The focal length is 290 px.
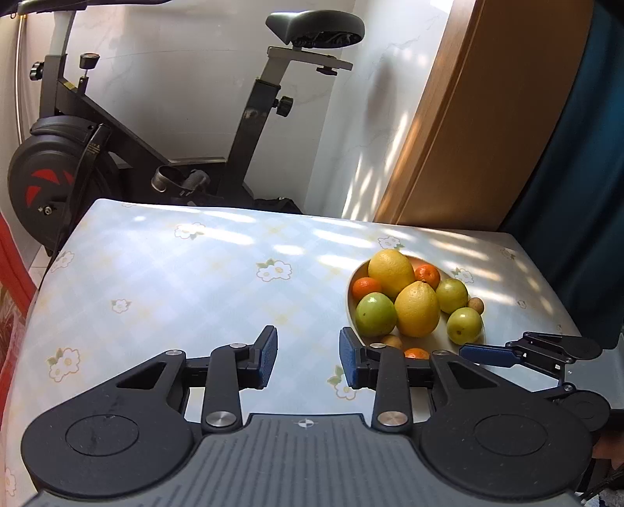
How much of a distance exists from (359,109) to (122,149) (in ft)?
2.058

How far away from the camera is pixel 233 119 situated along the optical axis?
88.2cm

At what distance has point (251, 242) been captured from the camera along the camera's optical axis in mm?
394

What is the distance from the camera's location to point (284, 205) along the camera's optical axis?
1125 millimetres

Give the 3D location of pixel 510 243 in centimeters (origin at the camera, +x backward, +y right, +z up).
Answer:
(-56.3, 47.7, 4.9)

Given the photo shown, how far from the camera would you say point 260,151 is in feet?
3.264

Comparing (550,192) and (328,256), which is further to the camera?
(550,192)

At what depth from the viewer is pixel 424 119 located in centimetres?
41.5

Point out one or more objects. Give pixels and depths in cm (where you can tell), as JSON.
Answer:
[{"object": "exercise bike", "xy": [249, 129], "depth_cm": 65.2}, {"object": "tablecloth", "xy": [175, 289], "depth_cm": 31.5}, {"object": "dark blue curtain", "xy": [585, 175]}, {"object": "wooden door", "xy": [487, 117], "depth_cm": 38.1}, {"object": "plate", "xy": [350, 308], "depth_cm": 31.4}]

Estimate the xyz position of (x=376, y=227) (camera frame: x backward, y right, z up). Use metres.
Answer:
(-0.486, 0.118, 0.062)

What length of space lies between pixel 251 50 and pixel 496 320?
95.0 centimetres

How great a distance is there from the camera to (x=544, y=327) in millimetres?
386

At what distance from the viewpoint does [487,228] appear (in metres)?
0.599

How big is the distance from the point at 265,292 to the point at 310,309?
5.7 centimetres

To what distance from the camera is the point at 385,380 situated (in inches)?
3.08

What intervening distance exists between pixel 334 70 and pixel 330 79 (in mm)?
46

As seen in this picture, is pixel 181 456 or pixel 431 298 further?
pixel 431 298

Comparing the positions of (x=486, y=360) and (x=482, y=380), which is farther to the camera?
(x=486, y=360)
